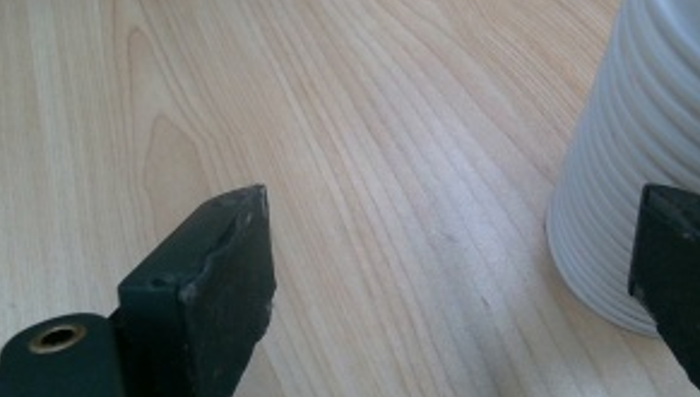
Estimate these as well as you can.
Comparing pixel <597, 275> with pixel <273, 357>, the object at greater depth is pixel <273, 357>.
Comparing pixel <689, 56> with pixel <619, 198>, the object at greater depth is pixel <619, 198>.
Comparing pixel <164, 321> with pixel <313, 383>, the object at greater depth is pixel <313, 383>.
